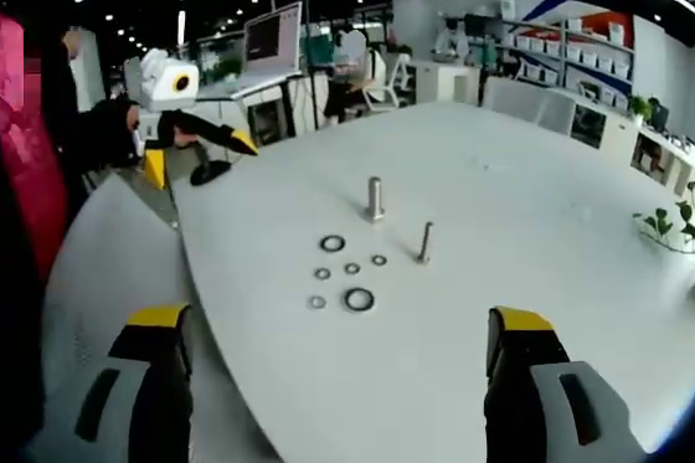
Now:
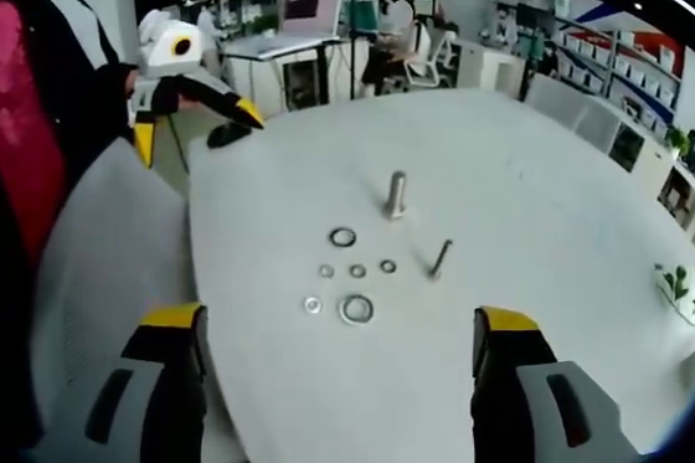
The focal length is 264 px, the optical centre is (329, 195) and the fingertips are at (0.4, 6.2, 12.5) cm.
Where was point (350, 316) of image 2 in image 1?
[353, 306]
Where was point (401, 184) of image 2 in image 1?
[378, 188]
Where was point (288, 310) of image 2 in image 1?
[294, 310]
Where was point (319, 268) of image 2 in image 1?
[316, 272]
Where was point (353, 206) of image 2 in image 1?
[336, 215]
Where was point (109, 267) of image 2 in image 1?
[116, 287]
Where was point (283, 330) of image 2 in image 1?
[292, 329]
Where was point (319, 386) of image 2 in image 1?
[336, 373]
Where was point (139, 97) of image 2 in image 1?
[145, 128]
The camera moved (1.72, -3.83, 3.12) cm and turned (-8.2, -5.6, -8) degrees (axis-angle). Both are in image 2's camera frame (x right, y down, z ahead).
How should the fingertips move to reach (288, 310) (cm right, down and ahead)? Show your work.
Match in image 1: (294, 310)
Lens distortion: small
Without the rotation = (294, 310) rotated by (8.2, 5.6, 8) degrees = (309, 263)
Shift in y = 263 − 310 = -47 px
Pixels from centre = 263 − 195 = 68 px
Depth = (focal length × move down − pixels from centre × move ahead) ÷ shift = (264 × (-3.83) − 68 × 3.12) ÷ (-47) = (-1011.12 − 212.16) ÷ (-47) = -1223.28 ÷ (-47) = 26.0 cm
Right of the camera ≈ -4.4 cm
Down from the camera ≈ 12.4 cm
From the fingertips = (right, down, depth) − fingertips = (-4.4, 12.4, 26.0) − (0.4, 6.2, 12.5) = (-4.8, 6.2, 13.5) cm
Between the fingers? no
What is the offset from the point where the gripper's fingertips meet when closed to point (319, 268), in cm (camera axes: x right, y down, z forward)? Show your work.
Match in image 1: (316, 272)
Lens distortion: small
Without the rotation = (316, 272) rotated by (8.2, 5.6, 8) degrees = (334, 232)
Shift in y = 232 − 268 = -36 px
Pixels from centre = 232 − 195 = 37 px
Depth = (focal length × move down − pixels from centre × move ahead) ÷ shift = (264 × (-3.83) − 37 × 3.12) ÷ (-36) = (-1011.12 − 115.44) ÷ (-36) = -1126.56 ÷ (-36) = 31.3 cm
Right of the camera ≈ -1.2 cm
Down from the camera ≈ 9.0 cm
From the fingertips = (right, down, depth) − fingertips = (-1.2, 9.0, 31.3) − (0.4, 6.2, 12.5) = (-1.6, 2.8, 18.8) cm
Between the fingers? no
